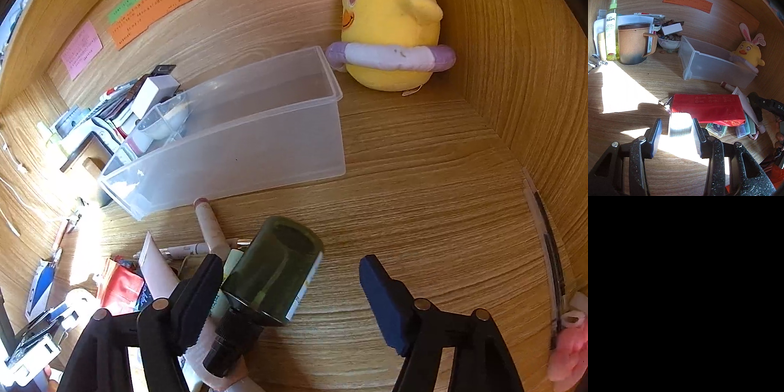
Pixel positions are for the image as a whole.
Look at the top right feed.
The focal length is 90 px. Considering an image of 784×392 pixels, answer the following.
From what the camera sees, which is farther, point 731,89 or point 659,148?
point 731,89

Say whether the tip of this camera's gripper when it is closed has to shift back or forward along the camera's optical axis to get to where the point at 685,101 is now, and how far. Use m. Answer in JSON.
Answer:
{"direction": "forward", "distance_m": 0.031}

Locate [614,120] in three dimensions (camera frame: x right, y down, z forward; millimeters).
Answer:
(-111, 36, 110)

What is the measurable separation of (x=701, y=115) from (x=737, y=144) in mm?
80

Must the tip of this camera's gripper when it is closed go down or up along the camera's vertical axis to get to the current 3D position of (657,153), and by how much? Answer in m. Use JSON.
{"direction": "down", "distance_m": 0.040}

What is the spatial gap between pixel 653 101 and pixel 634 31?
168mm

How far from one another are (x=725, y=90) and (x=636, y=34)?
0.891ft

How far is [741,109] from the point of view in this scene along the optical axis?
13.8cm

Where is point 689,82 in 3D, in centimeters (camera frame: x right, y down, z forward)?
(0.9, -3.9, 22.5)

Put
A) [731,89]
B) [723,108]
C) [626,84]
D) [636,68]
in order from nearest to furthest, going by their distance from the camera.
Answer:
[723,108], [626,84], [636,68], [731,89]

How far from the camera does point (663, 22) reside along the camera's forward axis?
11.40 inches

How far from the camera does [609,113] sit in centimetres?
11.4

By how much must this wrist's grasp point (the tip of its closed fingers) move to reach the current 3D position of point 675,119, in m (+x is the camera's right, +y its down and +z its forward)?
(0.000, -0.008, -0.020)

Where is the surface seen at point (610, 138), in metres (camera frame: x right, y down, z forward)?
(-0.107, 0.060, 0.090)

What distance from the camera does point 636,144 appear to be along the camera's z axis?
0.203 ft

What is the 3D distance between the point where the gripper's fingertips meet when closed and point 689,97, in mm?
55

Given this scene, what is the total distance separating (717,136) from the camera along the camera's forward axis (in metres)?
0.143

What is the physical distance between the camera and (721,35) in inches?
14.47

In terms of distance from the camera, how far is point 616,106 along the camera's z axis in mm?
128

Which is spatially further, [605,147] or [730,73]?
[730,73]

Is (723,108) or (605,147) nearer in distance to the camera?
(605,147)

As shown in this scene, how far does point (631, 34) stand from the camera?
0.482 feet

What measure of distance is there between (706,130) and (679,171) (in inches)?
2.72

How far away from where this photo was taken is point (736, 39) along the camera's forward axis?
0.381m

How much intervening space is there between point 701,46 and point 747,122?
293 mm

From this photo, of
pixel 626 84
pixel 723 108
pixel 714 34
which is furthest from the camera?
pixel 714 34

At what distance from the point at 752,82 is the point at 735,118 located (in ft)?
1.269
